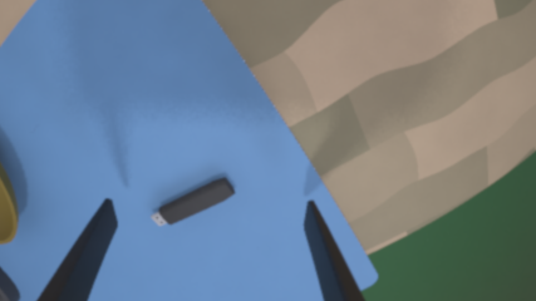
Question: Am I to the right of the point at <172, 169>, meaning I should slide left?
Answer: yes

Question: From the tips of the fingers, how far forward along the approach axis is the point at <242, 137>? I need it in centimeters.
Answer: roughly 1.8 centimeters

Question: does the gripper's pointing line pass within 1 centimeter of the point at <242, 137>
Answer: no

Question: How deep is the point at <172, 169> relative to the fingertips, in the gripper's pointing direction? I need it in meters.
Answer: roughly 0.020 meters

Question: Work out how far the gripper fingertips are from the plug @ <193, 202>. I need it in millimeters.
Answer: roughly 15 millimeters

